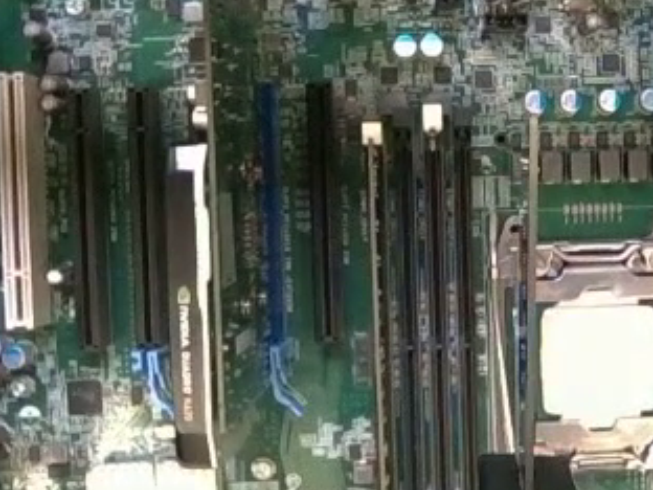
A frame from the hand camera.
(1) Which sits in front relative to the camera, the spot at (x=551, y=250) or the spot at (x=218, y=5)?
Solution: spot at (x=218, y=5)
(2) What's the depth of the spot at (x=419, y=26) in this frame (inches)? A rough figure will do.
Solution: 11
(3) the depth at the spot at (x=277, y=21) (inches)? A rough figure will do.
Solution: 12
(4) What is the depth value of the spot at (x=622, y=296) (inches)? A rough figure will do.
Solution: 11
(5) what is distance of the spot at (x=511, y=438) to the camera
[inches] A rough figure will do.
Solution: 11
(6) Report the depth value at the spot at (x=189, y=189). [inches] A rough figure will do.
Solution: 9
